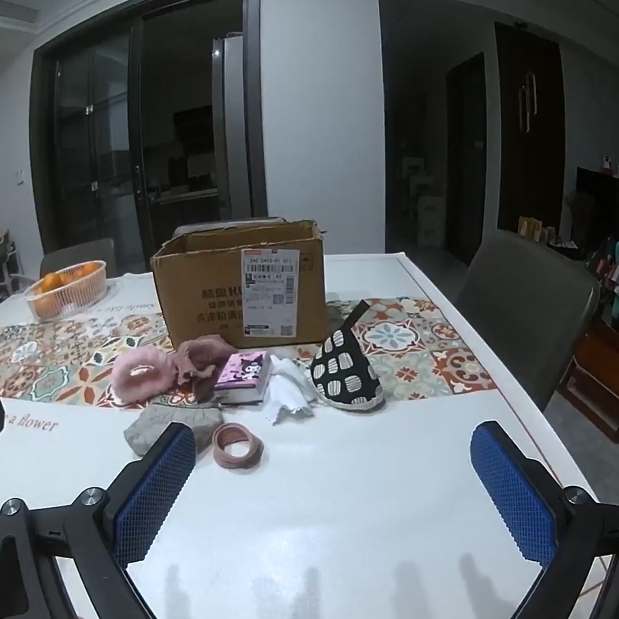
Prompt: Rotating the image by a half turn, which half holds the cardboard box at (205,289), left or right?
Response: right

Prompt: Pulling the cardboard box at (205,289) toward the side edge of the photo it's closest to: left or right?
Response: left

